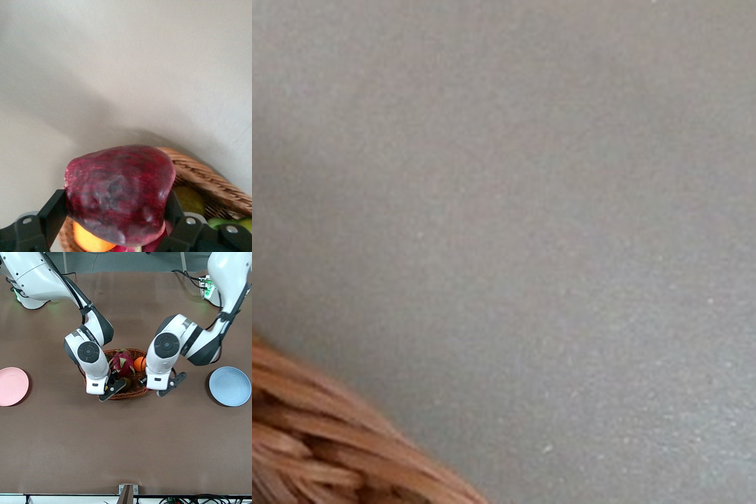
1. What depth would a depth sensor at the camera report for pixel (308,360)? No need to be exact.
around 21 cm
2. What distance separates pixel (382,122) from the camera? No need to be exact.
around 21 cm
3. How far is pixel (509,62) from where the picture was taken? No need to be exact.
around 22 cm
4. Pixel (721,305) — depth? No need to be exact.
around 22 cm
